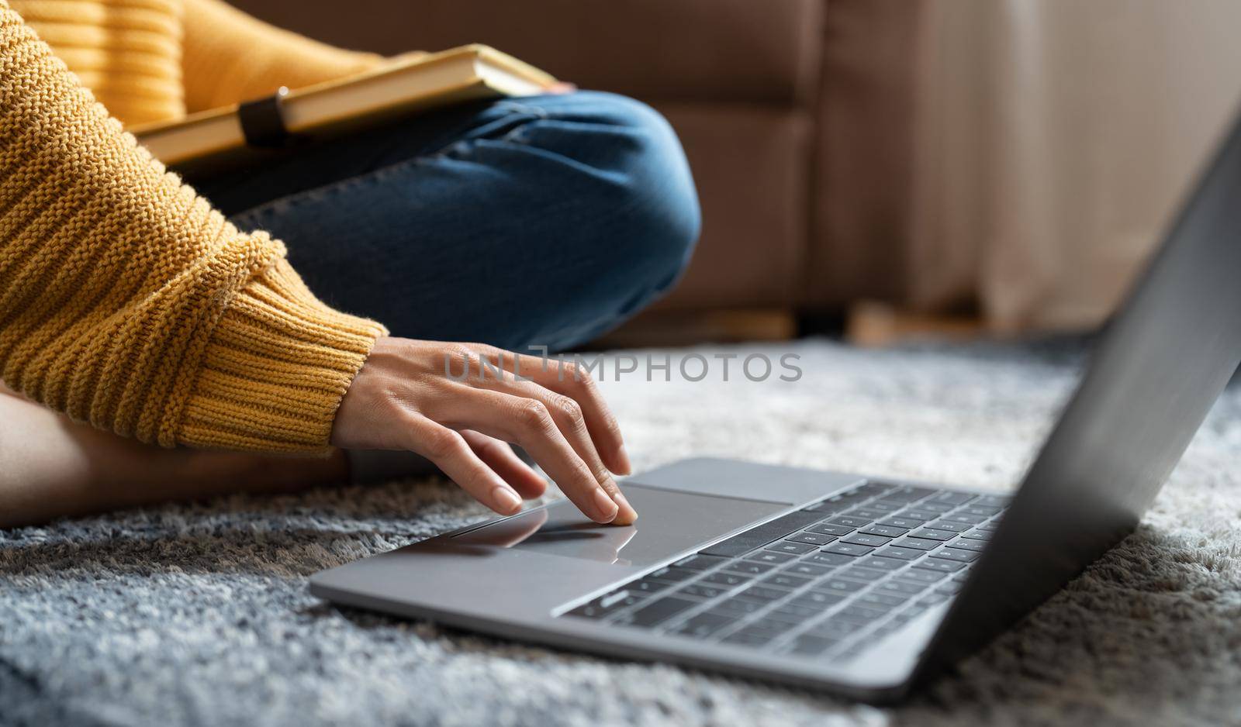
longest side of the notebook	24.8 cm.
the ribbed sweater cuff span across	9.5 cm.
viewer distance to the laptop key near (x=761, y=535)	79.5 cm.
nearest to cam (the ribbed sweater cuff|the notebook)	The ribbed sweater cuff.
